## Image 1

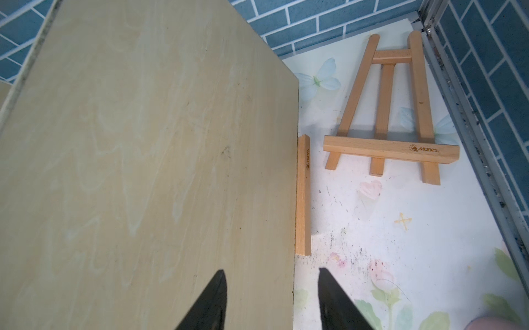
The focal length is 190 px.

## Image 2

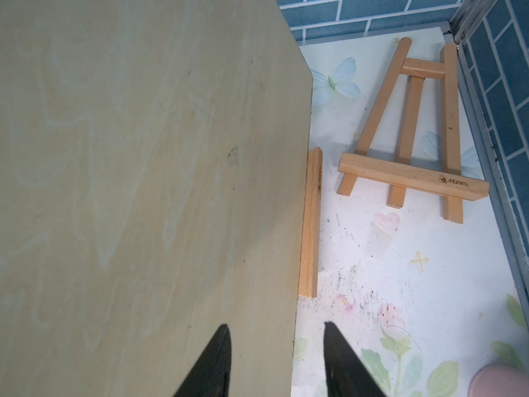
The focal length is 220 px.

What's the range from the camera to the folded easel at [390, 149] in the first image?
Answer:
Depth: 30.3 cm.
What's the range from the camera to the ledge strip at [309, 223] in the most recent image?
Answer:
Around 30.1 cm.
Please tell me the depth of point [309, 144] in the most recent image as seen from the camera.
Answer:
The camera is 39.2 cm from point [309, 144] in the most recent image.
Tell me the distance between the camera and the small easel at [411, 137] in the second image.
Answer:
Depth: 35.7 cm.
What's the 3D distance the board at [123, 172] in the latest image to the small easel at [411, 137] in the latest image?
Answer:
The distance is about 40.2 cm.
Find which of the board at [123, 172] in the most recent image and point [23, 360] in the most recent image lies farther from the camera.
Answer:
The more distant is the board at [123, 172] in the most recent image.
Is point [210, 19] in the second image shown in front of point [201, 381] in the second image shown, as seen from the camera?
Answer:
No.
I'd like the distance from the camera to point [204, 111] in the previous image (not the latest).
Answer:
Estimated at 21.0 cm.
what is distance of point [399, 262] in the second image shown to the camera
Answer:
32.2 cm or so.
